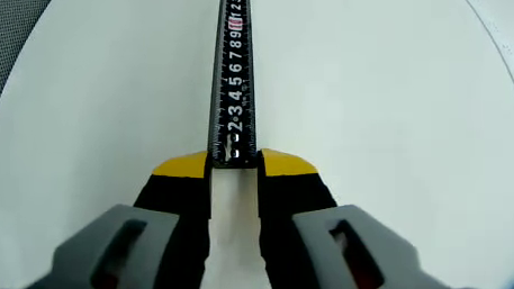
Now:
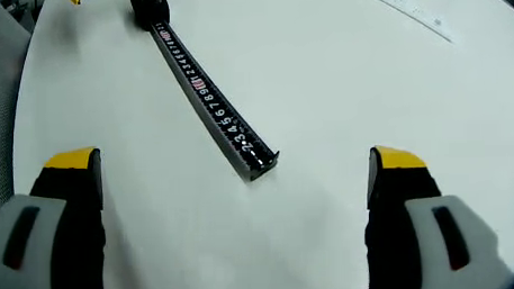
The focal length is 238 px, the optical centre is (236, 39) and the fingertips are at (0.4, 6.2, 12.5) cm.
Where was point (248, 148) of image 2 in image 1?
[235, 129]
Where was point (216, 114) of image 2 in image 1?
[230, 67]
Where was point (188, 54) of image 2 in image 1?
out of view
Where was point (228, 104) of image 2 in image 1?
[251, 62]
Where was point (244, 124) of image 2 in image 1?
[251, 96]
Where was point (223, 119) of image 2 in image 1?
[233, 77]
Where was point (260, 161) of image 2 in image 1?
[236, 153]
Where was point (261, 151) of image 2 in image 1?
[246, 142]
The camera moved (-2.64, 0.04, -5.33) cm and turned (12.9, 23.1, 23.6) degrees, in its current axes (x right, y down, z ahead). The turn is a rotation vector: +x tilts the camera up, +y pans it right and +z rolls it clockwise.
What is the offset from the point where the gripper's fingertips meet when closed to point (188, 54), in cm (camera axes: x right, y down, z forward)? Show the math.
Same point in image 1: out of view, so can't triangulate
Depth by eye ≈ 23.8 cm
Right of the camera = (x − centre x) × depth / focal length = (188 − 236) × 23.8 / 238 = -4.8 cm
Down from the camera = (y − centre y) × depth / focal length = (54 − 39) × 23.8 / 238 = 1.5 cm
From the fingertips = (right, down, depth) − fingertips = (-4.8, 1.5, 23.8) − (0.4, 6.2, 12.5) = (-5.2, -4.7, 11.3) cm
Between the fingers? no
